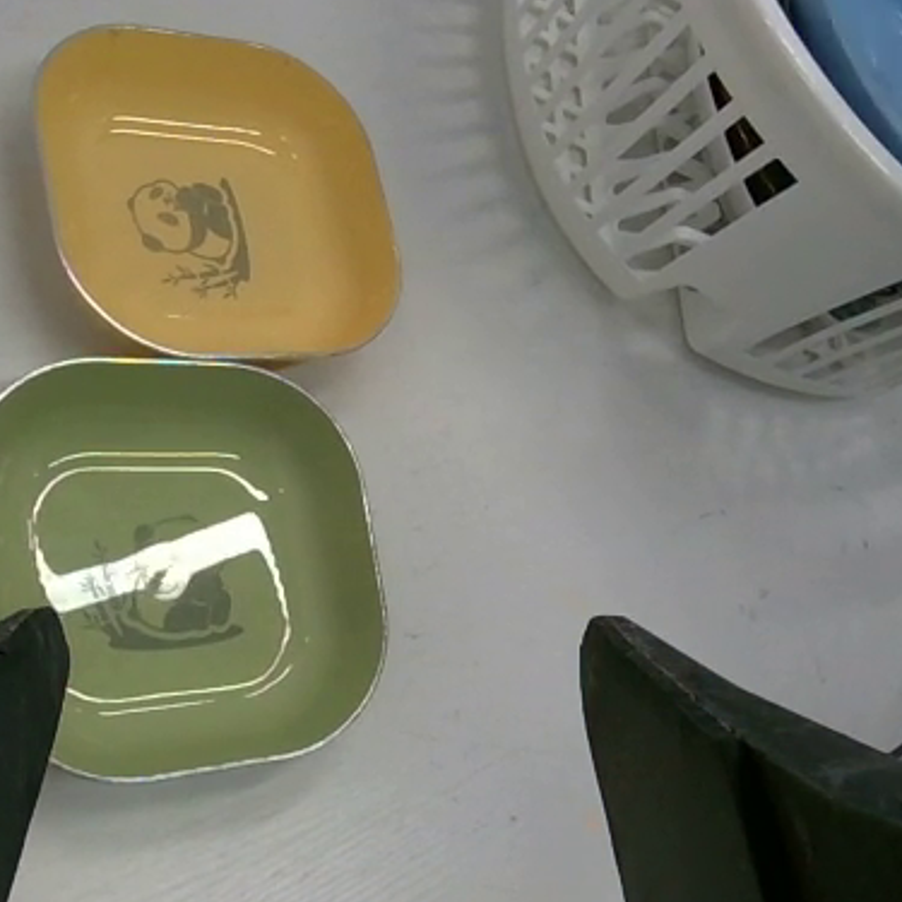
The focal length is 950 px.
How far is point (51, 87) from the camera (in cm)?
35.9
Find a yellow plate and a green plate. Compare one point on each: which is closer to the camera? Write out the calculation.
Yellow plate: at (217, 205), depth ~ 40.4 cm
Green plate: at (164, 501), depth ~ 35.6 cm
Depths: 35.6 < 40.4
Answer: green plate
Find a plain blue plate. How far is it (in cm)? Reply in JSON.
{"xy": [895, 56], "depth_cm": 47.5}
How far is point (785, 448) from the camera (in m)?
0.538
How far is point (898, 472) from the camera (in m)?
0.582
